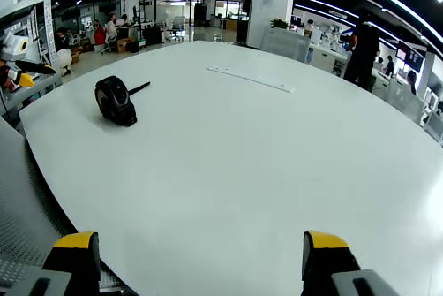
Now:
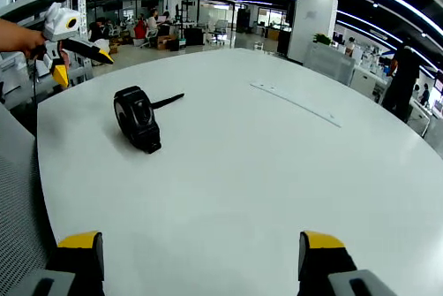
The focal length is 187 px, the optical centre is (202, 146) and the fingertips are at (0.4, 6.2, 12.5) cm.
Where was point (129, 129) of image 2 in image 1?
[110, 108]
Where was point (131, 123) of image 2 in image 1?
[112, 103]
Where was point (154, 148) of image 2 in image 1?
[131, 122]
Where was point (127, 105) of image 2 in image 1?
[108, 90]
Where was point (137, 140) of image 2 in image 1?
[117, 116]
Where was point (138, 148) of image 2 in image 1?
[117, 124]
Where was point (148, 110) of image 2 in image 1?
[125, 92]
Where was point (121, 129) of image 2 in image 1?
[101, 113]
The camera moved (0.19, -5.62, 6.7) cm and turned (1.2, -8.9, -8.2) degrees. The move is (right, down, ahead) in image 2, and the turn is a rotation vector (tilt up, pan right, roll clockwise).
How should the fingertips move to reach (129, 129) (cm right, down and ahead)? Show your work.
In image 1: (110, 108)
Lens distortion: too large to triangulate
Depth by eye ≈ 26.8 cm
Right of the camera ≈ -11.2 cm
Down from the camera ≈ -2.6 cm
From the fingertips = (right, down, depth) - fingertips = (-11.2, -2.6, 26.8) - (0.4, 6.2, 12.5) = (-11.6, -8.8, 14.3) cm
Would closing now pinch that exact spot? no
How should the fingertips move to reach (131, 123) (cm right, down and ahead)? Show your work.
In image 1: (112, 103)
Lens distortion: too large to triangulate
Depth by eye ≈ 25.7 cm
Right of the camera ≈ -10.5 cm
Down from the camera ≈ -3.4 cm
From the fingertips = (right, down, depth) - fingertips = (-10.5, -3.4, 25.7) - (0.4, 6.2, 12.5) = (-10.9, -9.6, 13.2) cm
Would closing now pinch that exact spot? no
